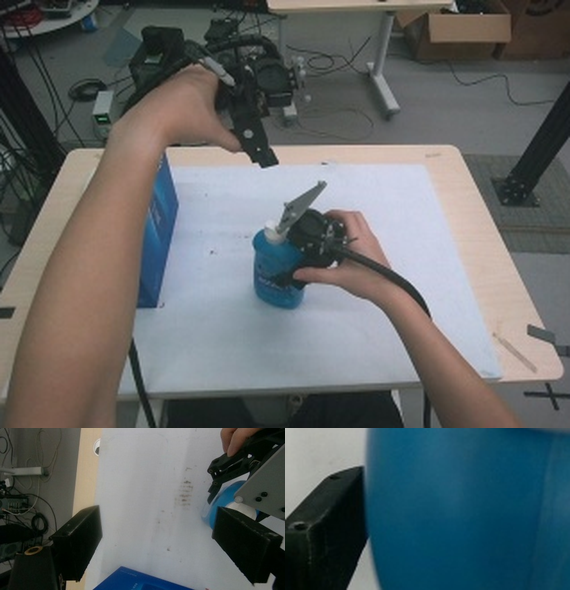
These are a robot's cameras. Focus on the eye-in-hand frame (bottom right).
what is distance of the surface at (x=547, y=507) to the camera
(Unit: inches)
About 2.6 inches
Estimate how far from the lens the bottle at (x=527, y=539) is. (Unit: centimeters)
About 6.8 centimeters
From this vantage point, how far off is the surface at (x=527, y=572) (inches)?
About 2.7 inches
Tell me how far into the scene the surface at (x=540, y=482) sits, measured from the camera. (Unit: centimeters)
About 6.6 centimeters
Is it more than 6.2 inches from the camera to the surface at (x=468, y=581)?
No
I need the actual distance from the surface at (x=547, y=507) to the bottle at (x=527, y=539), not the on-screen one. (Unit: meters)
About 0.008 meters
